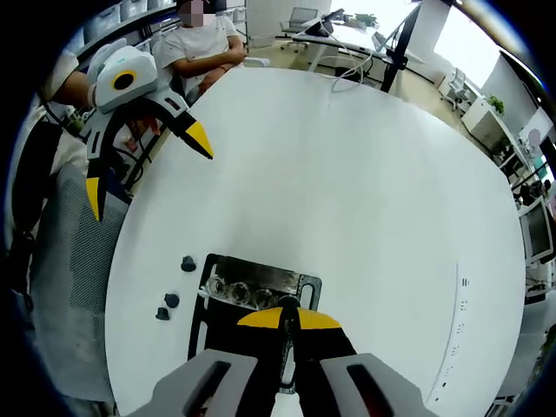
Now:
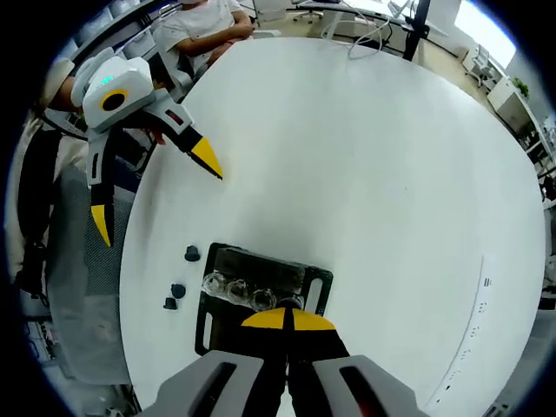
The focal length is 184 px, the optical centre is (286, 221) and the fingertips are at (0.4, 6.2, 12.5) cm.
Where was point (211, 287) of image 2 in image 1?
[212, 290]
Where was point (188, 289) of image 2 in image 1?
[182, 299]
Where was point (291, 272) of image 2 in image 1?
[287, 275]
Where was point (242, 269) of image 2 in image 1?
[241, 274]
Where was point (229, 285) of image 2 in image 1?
[231, 287]
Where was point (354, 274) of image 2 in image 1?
[340, 280]
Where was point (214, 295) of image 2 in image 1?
[215, 298]
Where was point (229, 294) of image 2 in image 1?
[230, 296]
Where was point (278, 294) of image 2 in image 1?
[277, 294]
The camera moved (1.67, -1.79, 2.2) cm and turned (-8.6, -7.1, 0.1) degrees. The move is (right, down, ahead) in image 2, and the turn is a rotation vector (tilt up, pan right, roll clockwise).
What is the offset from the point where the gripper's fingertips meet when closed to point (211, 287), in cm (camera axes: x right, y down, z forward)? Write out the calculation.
Match in image 1: (212, 290)
Lens distortion: large, but it mostly cancels out here
Without the rotation = (212, 290) rotated by (8.6, 7.1, -0.1) degrees = (240, 258)
Parallax in x = 240 - 211 = 29 px
Pixels from centre = 240 - 286 = -46 px
Depth = (focal length · move right - pixels from centre · move ahead) / parallax = (184 · 1.67 - (-46) · 2.2) / 29 = (307.28 - (-101.2)) / 29 = 408.48 / 29 = 14.1 cm
Right of the camera ≈ -6.4 cm
Down from the camera ≈ 5.7 cm
Offset = (right, down, depth) - fingertips = (-6.4, 5.7, 14.1) - (0.4, 6.2, 12.5) = (-6.8, -0.5, 1.6) cm
Would closing now pinch that exact spot? no
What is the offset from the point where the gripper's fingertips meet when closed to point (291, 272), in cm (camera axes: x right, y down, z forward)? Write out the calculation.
Match in image 1: (287, 275)
Lens distortion: small
Without the rotation = (287, 275) rotated by (8.6, 7.1, -0.1) degrees = (310, 246)
Parallax in y = 246 - 272 = -26 px
Pixels from centre = 246 - 221 = 25 px
Depth = (focal length · move down - pixels from centre · move ahead) / parallax = (184 · (-1.79) - 25 · 2.2) / (-26) = (-329.36 - 55) / (-26) = -384.36 / (-26) = 14.8 cm
Right of the camera = (x - centre x) · depth / focal length = (291 - 286) · 14.8 / 184 = 0.4 cm
Down from the camera = (y - centre y) · depth / focal length = (272 - 221) · 14.8 / 184 = 4.1 cm
Offset = (right, down, depth) - fingertips = (0.4, 4.1, 14.8) - (0.4, 6.2, 12.5) = (0.0, -2.1, 2.3) cm
Would closing now pinch that exact spot? no
